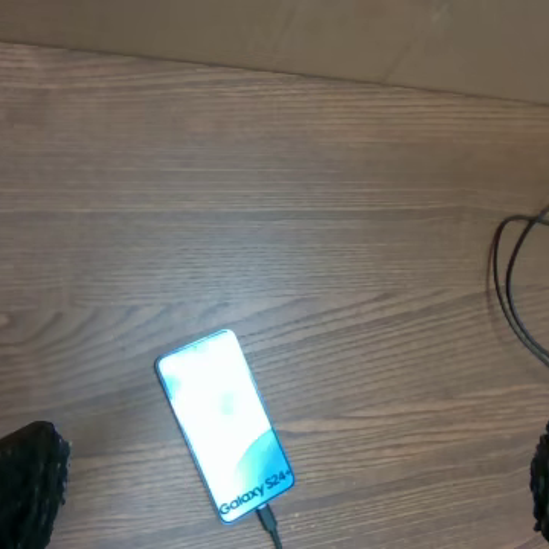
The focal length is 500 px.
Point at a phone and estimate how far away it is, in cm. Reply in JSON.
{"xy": [203, 371], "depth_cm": 44.9}
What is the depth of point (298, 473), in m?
0.470
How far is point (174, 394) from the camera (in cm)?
43.7
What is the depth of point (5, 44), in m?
0.457
